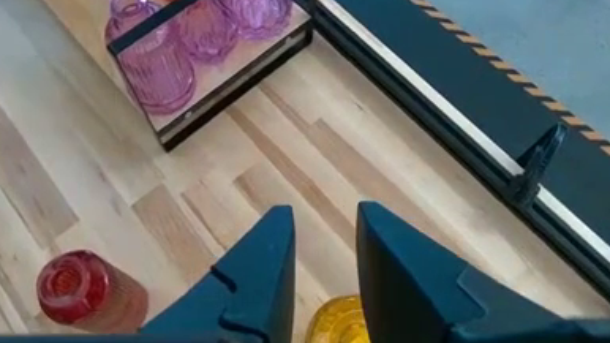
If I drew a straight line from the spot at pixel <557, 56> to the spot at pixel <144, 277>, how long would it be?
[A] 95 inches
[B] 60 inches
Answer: B
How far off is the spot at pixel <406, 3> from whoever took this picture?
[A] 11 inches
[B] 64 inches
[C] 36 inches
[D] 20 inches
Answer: B
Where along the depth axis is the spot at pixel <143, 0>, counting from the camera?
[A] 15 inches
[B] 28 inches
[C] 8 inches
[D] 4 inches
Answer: A
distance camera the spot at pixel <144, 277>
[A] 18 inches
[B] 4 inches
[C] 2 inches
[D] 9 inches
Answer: A
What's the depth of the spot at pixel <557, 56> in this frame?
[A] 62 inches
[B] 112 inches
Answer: A
